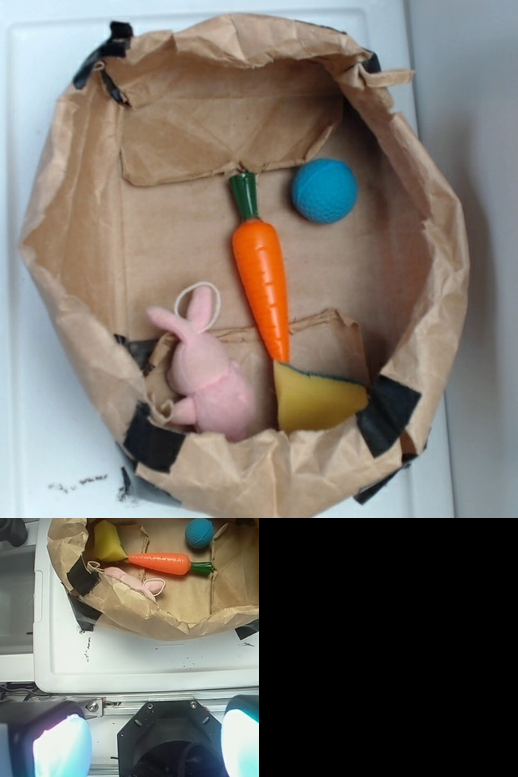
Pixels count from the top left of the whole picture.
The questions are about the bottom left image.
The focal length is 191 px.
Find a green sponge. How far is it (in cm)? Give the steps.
Position in the image: (106, 543)
Edges: (94, 547), (119, 537)
Size in pixels = √((119 − 94)² + (547 − 537)²) = 27 px
Actual size ≈ 3.7 cm
Distance = focal length × actual size ÷ size in pixels = 191 × 3.7 ÷ 27 = 26.2 cm
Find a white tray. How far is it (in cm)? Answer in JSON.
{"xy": [168, 660], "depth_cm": 27.4}
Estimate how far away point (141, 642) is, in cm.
27.7
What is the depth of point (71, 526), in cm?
18.0
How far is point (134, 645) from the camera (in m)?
0.277
